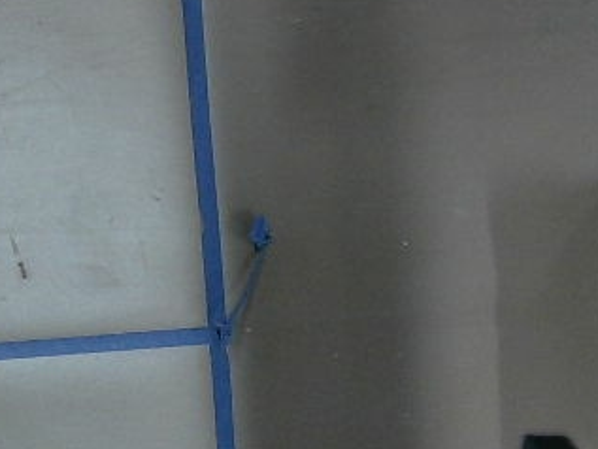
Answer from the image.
Question: How much is the distance from the spot at 597,270 to the spot at 253,149 (meters)?
Answer: 0.195

Question: which of the spot at 93,78 and the spot at 553,342 does the camera see from farther away
Answer: spot at 553,342

Question: How far does the spot at 244,93 lie from the point of view of this shot (meters)?
Answer: 0.447

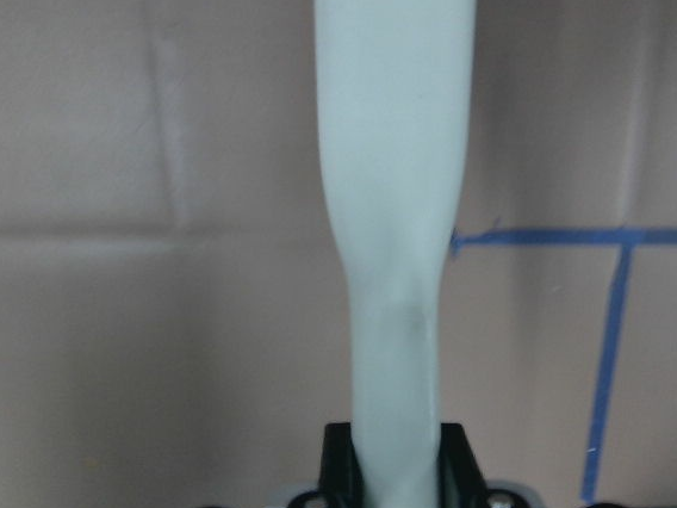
Question: How much is the distance from the spot at 28,80 to the spot at 378,417 (meters)?
Answer: 0.267

Question: which of the spot at 339,386 and the spot at 603,85 does the camera see from farther away
Answer: spot at 339,386

Question: How far does the spot at 273,453 lie from the point of view of this shot (meters)?
Answer: 0.352

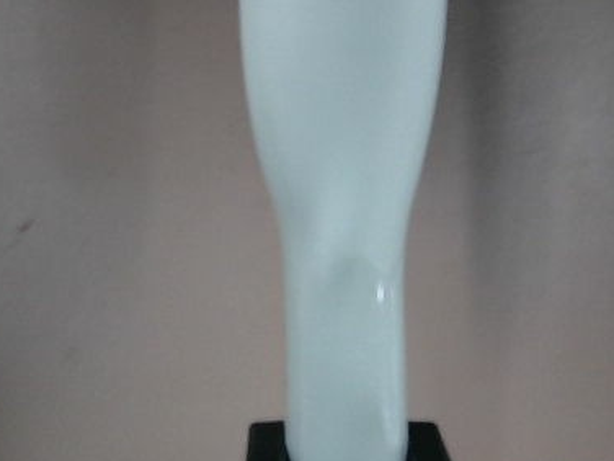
Question: How much is the distance from the spot at 587,316 to the spot at 263,332 (meters)?
Answer: 0.131

Question: which of the spot at 554,210 and the spot at 433,430 does the camera see from farther away
Answer: spot at 554,210

Question: How far does the spot at 263,332 lie from the point of view of this shot (meters)?
Answer: 0.296

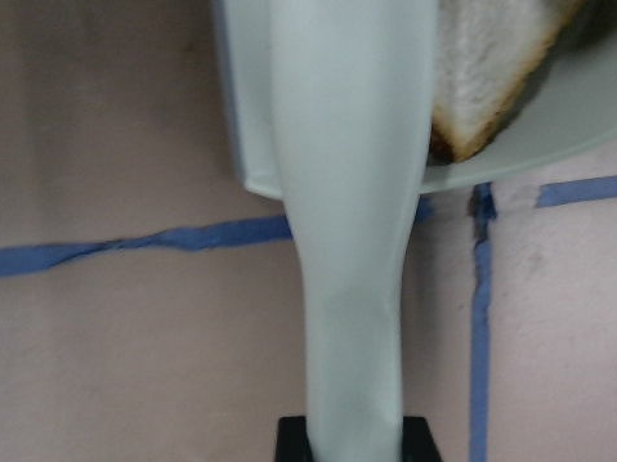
Question: How much is the distance from the spot at 205,137 to the spot at 277,326 (meters)?
Answer: 0.080

Question: which of the spot at 439,317 and the spot at 164,332 does the camera see from farther away
Answer: spot at 439,317

Question: How far does the spot at 277,326 lie from the point of view of this shot (meters)?
Answer: 0.239

